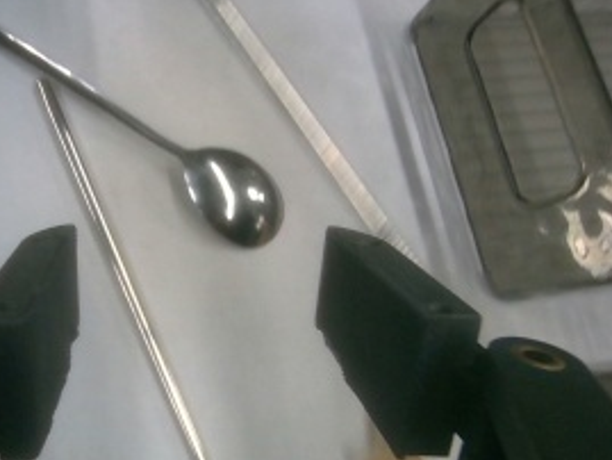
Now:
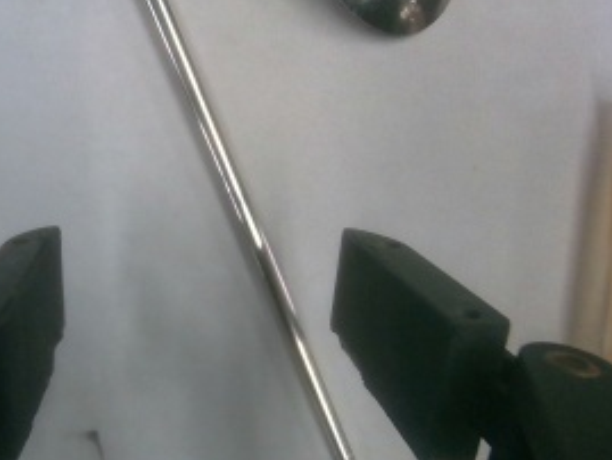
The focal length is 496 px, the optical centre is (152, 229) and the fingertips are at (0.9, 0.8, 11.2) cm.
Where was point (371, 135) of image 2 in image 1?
[239, 309]
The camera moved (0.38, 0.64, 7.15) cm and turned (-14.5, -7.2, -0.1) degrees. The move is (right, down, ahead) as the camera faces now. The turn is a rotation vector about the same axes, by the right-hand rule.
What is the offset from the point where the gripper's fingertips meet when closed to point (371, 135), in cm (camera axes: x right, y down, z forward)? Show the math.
Same point in image 1: (239, 309)
Lens distortion: small
Without the rotation = (239, 309) rotated by (14.5, 7.2, 0.1) degrees = (304, 183)
Disparity in x = 304 − 371 = -67 px
Pixels from centre = 304 − 152 = 152 px
Depth = (focal length × move right − pixels from centre × move ahead) ÷ disparity = (496 × 0.38 − 152 × 7.15) ÷ (-67) = (188.48 − 1086.8) ÷ (-67) = -898.32 ÷ (-67) = 13.4 cm
Right of the camera = (x − centre x) × depth ÷ focal length = (371 − 152) × 13.4 ÷ 496 = 5.9 cm
Down from the camera = (y − centre y) × depth ÷ focal length = (135 − 229) × 13.4 ÷ 496 = -2.5 cm
From the fingertips = (right, down, depth) − fingertips = (5.9, -2.5, 13.4) − (0.9, 0.8, 11.2) = (5.0, -3.3, 2.2) cm
Would the fingertips close on that exact spot? no
